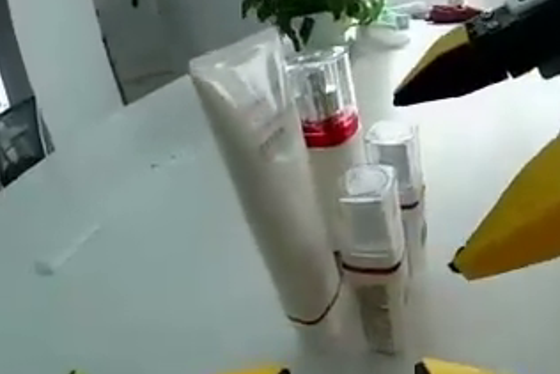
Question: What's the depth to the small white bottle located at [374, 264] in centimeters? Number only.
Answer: 17.0

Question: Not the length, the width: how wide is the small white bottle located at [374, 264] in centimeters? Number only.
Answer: 2.9

